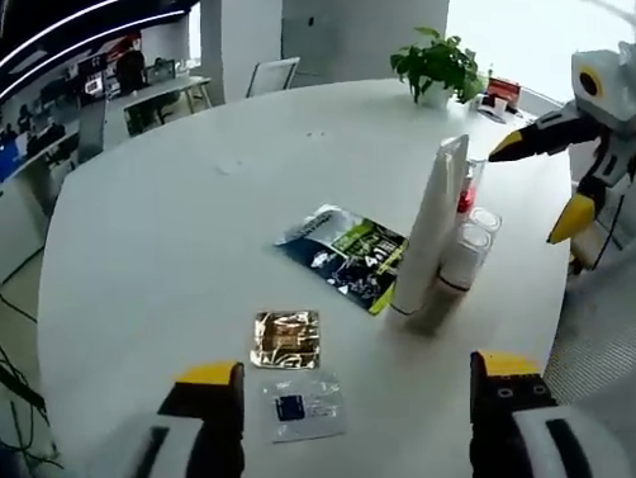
Could you estimate how far the spot at (417, 156) is from the camera? (in millimetres)
It's roughly 531 millimetres from the lens.
Work out how far the spot at (194, 156) is from the spot at (127, 255). (in millimetres)
Close to 316 millimetres.
Say how far the spot at (271, 360) is from the spot at (361, 57). (in millimetres)
Looks like 2983 millimetres.
does the spot at (156, 105) exceed 4000 millimetres in distance from the camera
no
How much more distant than the spot at (271, 360) is the spot at (361, 57)? (in millimetres)
The spot at (361, 57) is 2129 millimetres farther back.
